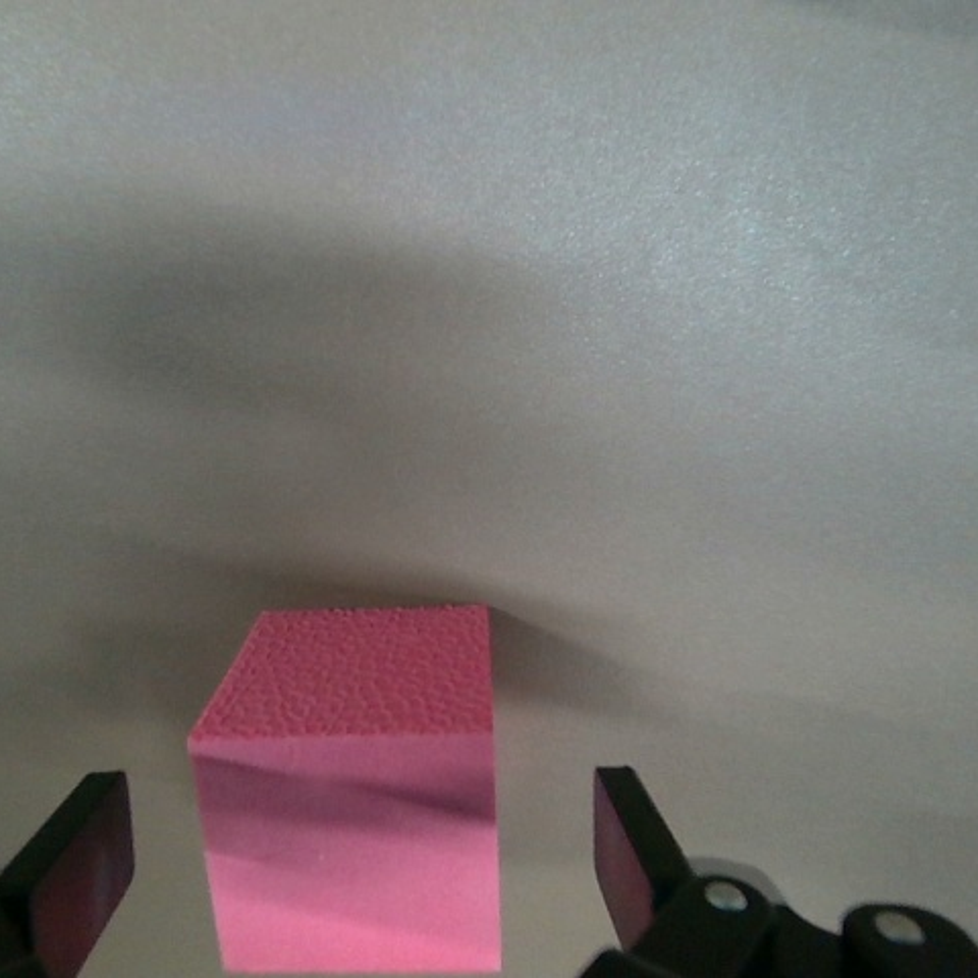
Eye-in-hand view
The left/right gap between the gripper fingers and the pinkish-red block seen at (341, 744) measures 3 mm to the left.
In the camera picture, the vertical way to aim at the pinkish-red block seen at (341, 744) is up.
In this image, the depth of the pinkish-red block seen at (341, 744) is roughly 148 mm.
